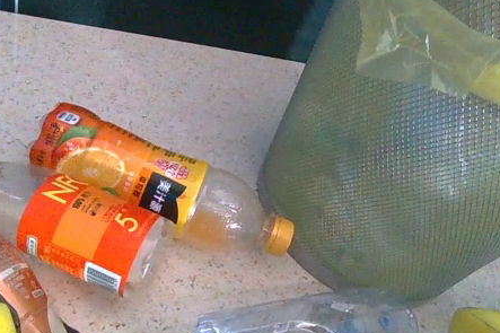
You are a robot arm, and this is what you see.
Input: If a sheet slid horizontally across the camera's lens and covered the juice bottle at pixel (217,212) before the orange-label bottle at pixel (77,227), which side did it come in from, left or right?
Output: Right
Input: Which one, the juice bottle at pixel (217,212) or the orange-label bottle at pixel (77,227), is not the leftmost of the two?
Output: The juice bottle
